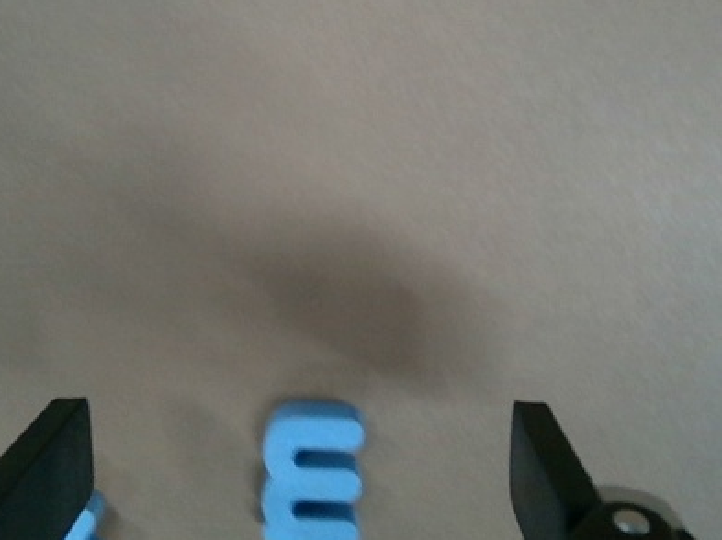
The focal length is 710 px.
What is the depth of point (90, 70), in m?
0.164
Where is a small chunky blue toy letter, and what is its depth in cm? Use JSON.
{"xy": [313, 439], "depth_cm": 17.0}
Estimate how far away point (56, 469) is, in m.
0.133
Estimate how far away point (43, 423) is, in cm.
13.7
